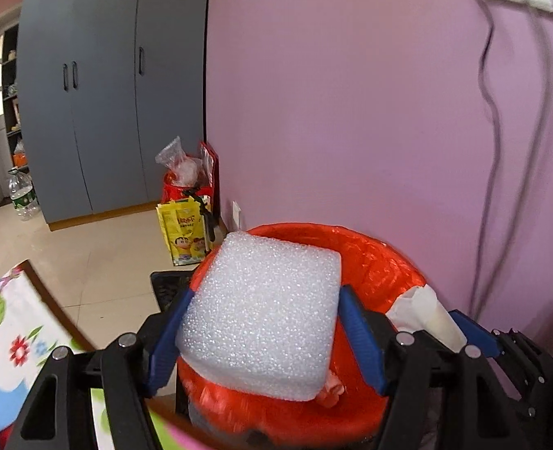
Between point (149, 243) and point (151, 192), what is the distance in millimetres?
388

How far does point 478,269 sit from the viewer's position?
194mm

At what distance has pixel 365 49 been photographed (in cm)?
26.7

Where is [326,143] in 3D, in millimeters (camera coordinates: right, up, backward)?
(86, 138, -409)

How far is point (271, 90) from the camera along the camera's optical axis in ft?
1.801

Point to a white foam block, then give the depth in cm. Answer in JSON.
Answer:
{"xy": [264, 317], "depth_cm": 9.3}

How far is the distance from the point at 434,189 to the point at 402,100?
4.37 inches

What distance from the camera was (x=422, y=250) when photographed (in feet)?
0.869

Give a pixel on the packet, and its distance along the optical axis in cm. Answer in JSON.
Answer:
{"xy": [427, 313], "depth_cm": 13.4}

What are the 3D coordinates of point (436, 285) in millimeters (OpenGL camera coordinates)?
(190, -71, -249)

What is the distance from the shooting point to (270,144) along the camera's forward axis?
0.619 metres

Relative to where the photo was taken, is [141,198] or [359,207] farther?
[141,198]

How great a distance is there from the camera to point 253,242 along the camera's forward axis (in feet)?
0.397

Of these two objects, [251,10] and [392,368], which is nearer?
[392,368]

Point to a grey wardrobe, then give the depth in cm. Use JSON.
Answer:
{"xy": [104, 100], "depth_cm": 104.5}

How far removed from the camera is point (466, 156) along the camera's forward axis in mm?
191

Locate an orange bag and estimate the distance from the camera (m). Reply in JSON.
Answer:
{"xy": [374, 268], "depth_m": 0.312}

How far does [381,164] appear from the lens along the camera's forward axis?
305 mm

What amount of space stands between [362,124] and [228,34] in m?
0.816

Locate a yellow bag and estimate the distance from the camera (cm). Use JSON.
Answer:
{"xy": [186, 231], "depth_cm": 104.5}

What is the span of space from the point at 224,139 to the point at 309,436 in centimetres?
109.5

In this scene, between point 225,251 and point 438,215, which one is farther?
point 438,215

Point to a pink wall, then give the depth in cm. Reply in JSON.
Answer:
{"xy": [350, 121], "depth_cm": 34.0}
